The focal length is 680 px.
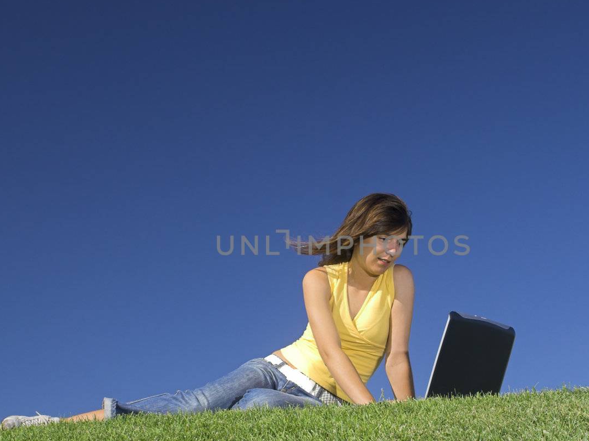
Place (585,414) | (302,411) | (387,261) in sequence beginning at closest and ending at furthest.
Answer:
(585,414) → (302,411) → (387,261)

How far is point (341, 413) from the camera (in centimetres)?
573

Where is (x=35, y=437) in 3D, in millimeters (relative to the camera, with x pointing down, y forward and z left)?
(1923, 6126, 2271)

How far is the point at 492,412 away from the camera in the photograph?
5.34 m

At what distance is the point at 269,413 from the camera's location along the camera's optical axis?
19.7 ft

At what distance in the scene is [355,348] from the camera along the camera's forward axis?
7205 mm

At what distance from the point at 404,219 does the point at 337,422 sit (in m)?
2.39

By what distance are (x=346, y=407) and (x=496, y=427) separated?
157 centimetres

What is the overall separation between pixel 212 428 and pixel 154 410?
138 cm

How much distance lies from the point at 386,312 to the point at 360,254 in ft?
2.30

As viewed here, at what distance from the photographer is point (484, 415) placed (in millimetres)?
5233

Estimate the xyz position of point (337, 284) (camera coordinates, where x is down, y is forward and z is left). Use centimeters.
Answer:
(68, 719, -45)

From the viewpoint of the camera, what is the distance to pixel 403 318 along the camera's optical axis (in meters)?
7.30

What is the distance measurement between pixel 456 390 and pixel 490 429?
1.98 metres

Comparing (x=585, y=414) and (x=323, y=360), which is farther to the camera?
(x=323, y=360)

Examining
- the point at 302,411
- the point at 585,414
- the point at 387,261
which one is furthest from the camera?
the point at 387,261

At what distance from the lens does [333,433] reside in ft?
16.9

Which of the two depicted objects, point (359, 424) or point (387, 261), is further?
point (387, 261)

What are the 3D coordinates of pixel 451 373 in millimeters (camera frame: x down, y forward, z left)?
(1532, 6693, -1571)

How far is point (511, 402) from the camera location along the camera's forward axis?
18.8 ft

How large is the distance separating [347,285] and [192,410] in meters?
2.02

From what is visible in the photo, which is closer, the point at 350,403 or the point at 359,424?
the point at 359,424

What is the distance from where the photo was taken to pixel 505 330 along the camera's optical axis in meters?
6.63
